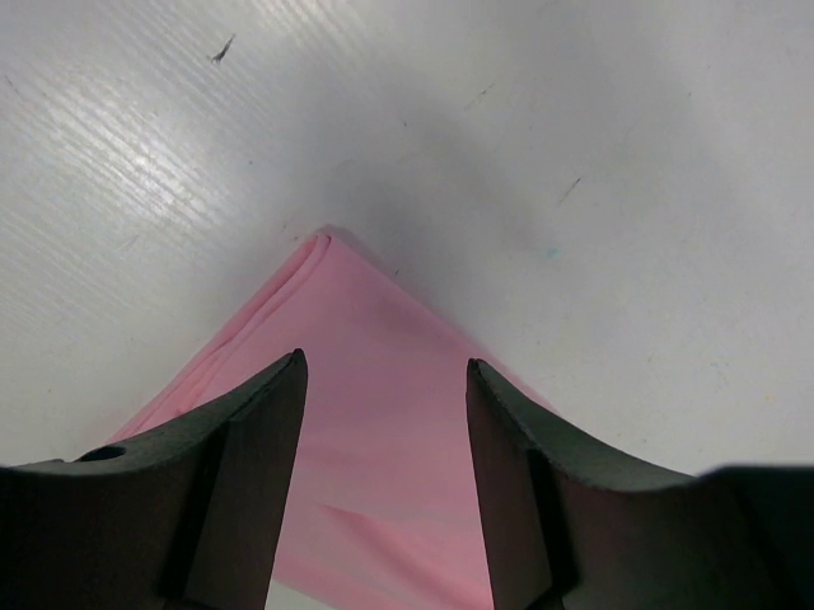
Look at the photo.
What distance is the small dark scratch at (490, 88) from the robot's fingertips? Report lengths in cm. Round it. 14 centimetres
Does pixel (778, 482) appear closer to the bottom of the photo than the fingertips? Yep
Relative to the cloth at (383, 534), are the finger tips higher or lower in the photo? Higher
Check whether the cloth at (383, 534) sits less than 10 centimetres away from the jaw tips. Nope
